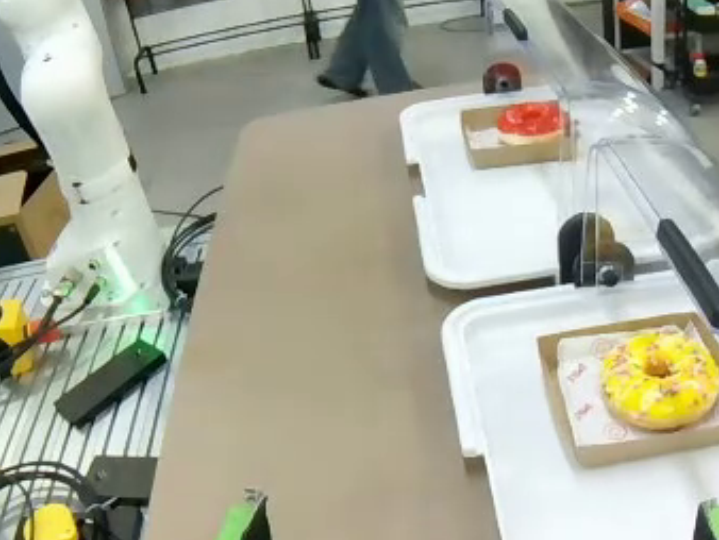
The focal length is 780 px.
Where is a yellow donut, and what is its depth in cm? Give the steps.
Position in the image: (662, 381)
Edges: (604, 394), (716, 367)
Apparent size = √((716 - 604)² + (394 - 367)²) = 115 px
Physical size ≈ 9.1 cm
Depth = focal length · physical size / apparent size = 780 · 9.1 / 115 = 61.7 cm
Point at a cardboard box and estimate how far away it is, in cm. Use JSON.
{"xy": [705, 434], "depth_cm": 54.7}
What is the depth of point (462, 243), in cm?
81.3
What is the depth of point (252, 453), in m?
0.615
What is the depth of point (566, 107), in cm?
67.1
